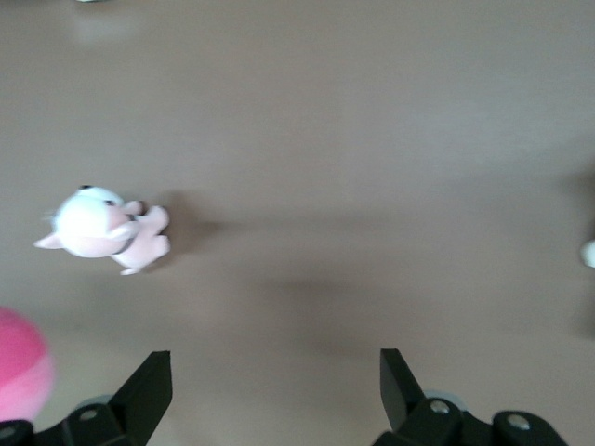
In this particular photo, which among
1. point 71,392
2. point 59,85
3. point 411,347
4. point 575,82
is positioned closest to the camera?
point 575,82

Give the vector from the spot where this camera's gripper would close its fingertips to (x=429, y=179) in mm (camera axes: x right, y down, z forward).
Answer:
(207, -128, 381)

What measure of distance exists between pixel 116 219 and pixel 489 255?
1.879 ft

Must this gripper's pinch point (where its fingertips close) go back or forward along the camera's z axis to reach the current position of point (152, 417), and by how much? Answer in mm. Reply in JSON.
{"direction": "back", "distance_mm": 36}

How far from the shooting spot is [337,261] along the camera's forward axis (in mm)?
604

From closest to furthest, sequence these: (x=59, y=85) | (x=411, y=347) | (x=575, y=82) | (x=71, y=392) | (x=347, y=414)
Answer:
(x=575, y=82), (x=411, y=347), (x=347, y=414), (x=59, y=85), (x=71, y=392)

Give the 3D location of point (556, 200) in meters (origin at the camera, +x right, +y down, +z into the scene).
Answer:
(0.362, -0.034, 0.502)

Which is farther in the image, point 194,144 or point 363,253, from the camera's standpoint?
point 194,144

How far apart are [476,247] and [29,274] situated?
92.2 cm

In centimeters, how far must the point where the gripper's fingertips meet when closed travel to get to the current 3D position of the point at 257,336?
53.0

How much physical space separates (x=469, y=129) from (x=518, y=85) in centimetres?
8.3

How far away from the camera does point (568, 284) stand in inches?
20.20

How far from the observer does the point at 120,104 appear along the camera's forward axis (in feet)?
2.214

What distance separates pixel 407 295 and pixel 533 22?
42.3 centimetres

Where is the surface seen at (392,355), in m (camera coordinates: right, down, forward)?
(0.036, 0.051, 0.141)

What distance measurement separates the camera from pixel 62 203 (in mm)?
748

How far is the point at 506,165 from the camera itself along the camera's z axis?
51.3 centimetres

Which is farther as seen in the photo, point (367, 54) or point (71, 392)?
point (71, 392)

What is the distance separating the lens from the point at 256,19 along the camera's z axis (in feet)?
1.908

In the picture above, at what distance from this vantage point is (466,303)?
556mm

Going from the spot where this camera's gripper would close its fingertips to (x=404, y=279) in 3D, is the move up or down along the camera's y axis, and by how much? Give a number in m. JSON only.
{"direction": "down", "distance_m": 0.028}

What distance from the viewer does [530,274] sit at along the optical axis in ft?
1.723

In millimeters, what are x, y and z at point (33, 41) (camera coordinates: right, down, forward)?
(-529, -365, 711)

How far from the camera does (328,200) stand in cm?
59.2

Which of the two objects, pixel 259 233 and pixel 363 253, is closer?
pixel 363 253

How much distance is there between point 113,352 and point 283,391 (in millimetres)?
385

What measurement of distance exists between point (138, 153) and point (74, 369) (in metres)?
0.525
